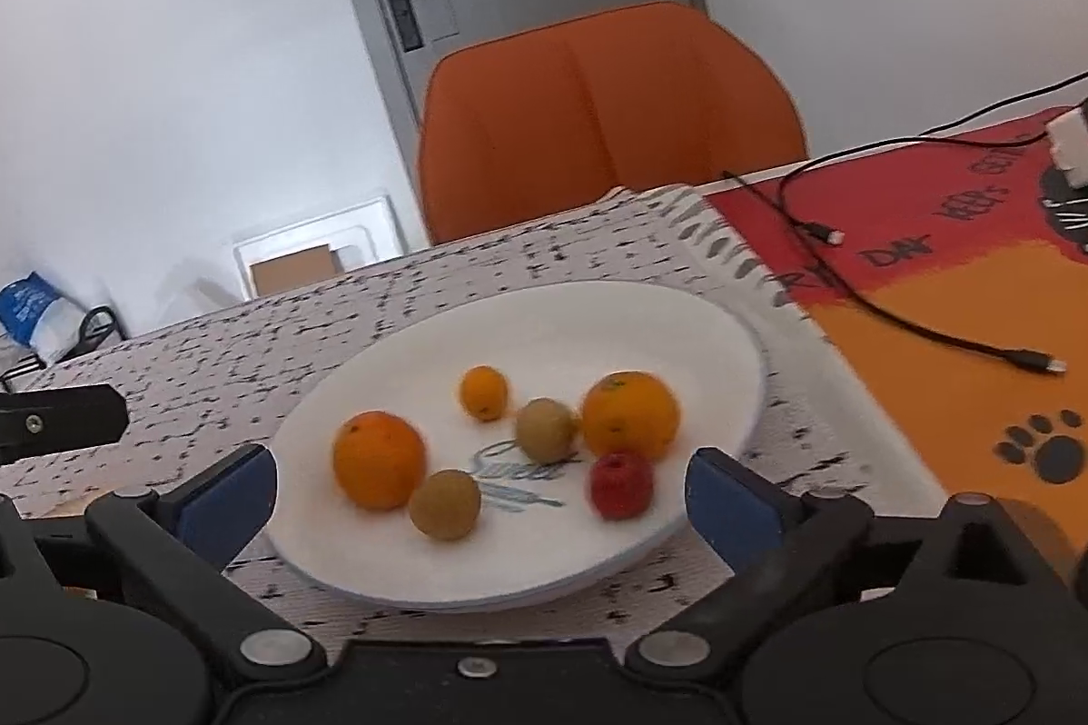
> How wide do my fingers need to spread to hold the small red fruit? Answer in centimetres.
2.3 centimeters
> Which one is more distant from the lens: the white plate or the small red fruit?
the white plate
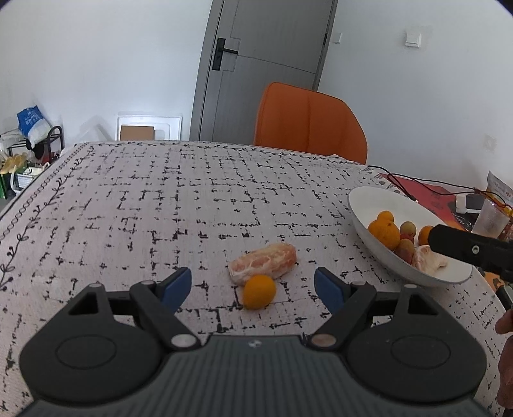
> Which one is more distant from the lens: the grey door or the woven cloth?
the grey door
